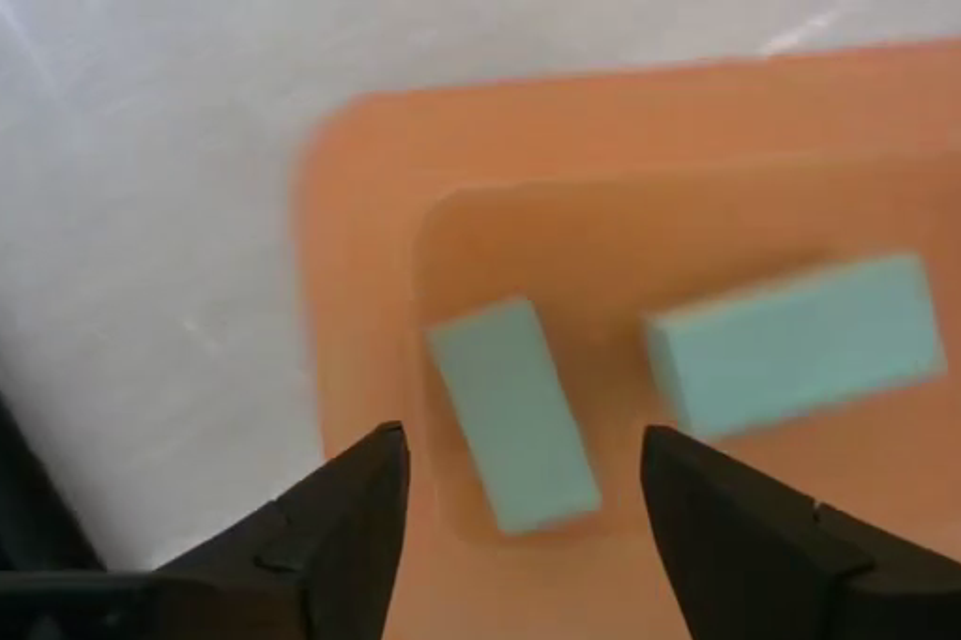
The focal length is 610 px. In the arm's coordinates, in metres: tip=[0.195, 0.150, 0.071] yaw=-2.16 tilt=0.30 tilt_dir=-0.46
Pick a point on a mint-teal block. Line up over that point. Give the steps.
Mint-teal block: pixel (490, 350)
Where the gripper would land: (520, 406)
Error right in the image ≈ -0.008 m
Error up in the image ≈ 0.015 m
Image right, in the arm's axes = (cos(yaw), sin(yaw)) = (cos(-2.16), sin(-2.16)) = (-0.556, -0.831)
Image up, in the arm's axes = (-sin(yaw), cos(yaw)) = (0.831, -0.556)
Move = error right × image right + error up × image up = -0.008 × (-0.556, -0.831) + 0.015 × (0.831, -0.556) = (0.017, -0.002) m
Target = tip + move = (0.195, 0.150) + (0.017, -0.002) = (0.212, 0.148) m
Length of the move = √(0.017² + (-0.002)²) = 0.017 m
Lined up before the move (within 0.02 m)? 0.017 < 0.02, so yes
